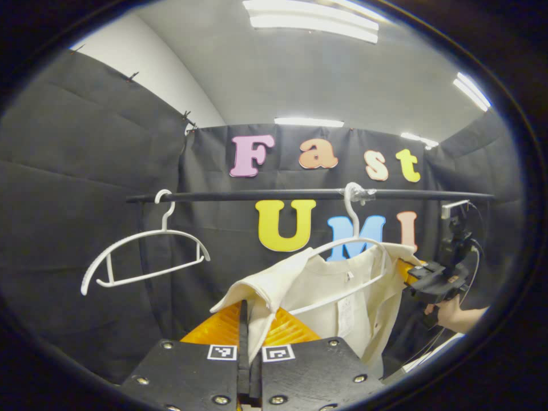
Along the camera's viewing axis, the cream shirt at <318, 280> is 0.201 m out.
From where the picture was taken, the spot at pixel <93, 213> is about 0.470 m away.
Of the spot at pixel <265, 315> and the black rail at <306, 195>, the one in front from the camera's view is the spot at pixel <265, 315>.
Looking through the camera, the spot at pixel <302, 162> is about 1.088 m away.
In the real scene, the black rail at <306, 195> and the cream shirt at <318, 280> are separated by 0.155 m, point to point.
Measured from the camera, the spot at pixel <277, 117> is 2.659 m away.
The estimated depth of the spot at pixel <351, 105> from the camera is 2.145 m.
